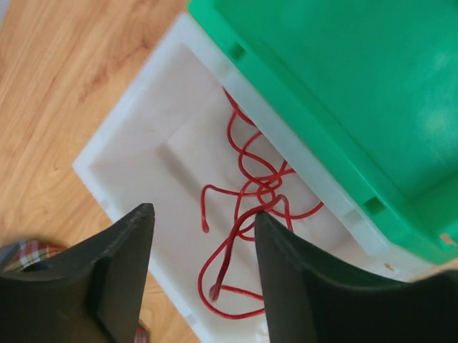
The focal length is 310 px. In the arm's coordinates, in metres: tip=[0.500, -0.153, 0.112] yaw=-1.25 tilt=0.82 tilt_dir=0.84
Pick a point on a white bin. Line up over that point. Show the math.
White bin: at (158, 153)
Spot straight below the gripper: (259, 182)
Gap right in the image ≈ -0.086 m
Gap up in the image ≈ 0.015 m
Image right, in the arm's axes = (cos(yaw), sin(yaw)) = (cos(-1.25), sin(-1.25)) = (0.315, -0.949)
Image up, in the arm's axes = (-sin(yaw), cos(yaw)) = (0.949, 0.315)
Move = gap right × image right + gap up × image up = -0.086 × (0.315, -0.949) + 0.015 × (0.949, 0.315) = (-0.013, 0.086) m
Goal = tip + move = (0.500, -0.153) + (-0.013, 0.086) = (0.487, -0.067) m
Distance to move = √((-0.013)² + 0.086²) = 0.087 m
Lined up before moving (within 0.02 m)? 0.087 ≥ 0.02, so no
